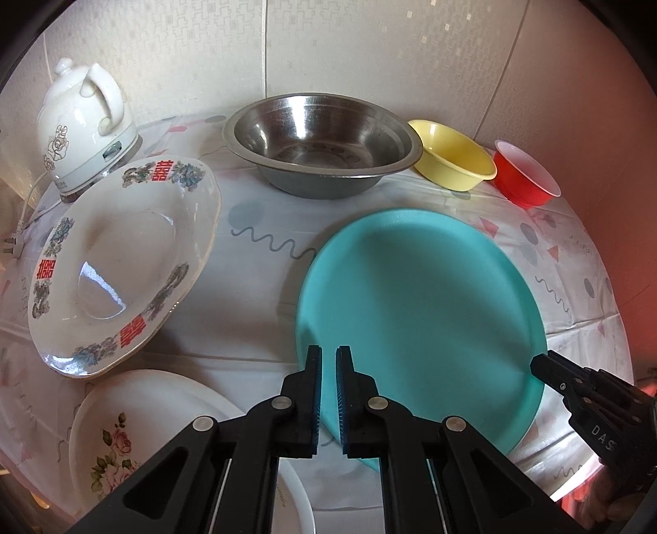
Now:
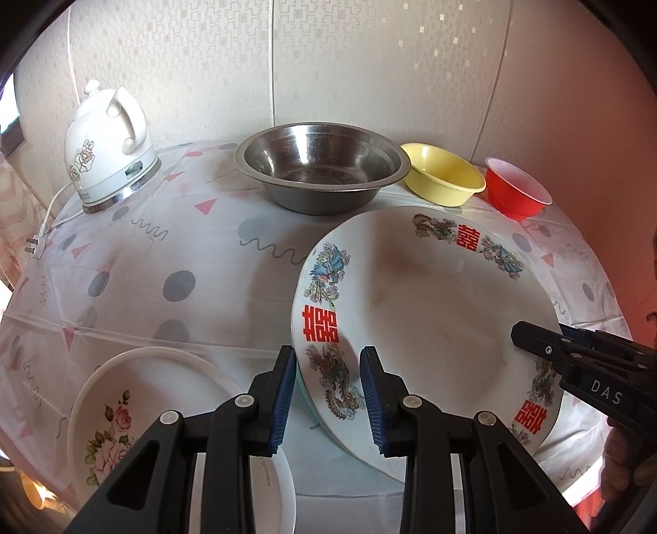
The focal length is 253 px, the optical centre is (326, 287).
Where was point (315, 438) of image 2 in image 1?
[326, 453]
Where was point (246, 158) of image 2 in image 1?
[236, 134]
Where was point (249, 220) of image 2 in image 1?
[241, 205]
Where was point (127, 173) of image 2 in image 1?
[105, 156]
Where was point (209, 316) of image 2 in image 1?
[203, 322]
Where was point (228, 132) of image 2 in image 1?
[216, 104]
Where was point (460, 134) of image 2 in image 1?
[466, 112]
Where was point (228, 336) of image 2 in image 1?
[226, 346]
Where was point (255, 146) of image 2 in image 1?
[246, 120]
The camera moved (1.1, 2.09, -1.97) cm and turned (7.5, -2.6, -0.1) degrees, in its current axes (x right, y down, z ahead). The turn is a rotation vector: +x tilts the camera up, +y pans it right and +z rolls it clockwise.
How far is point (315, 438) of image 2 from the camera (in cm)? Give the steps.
Same point in image 1: (326, 453)
Lens distortion: too large to triangulate
Estimated depth ≈ 12.5 cm
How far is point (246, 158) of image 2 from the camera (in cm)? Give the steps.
Same point in image 1: (236, 134)
Lens distortion: too large to triangulate
Estimated depth ≈ 21.7 cm
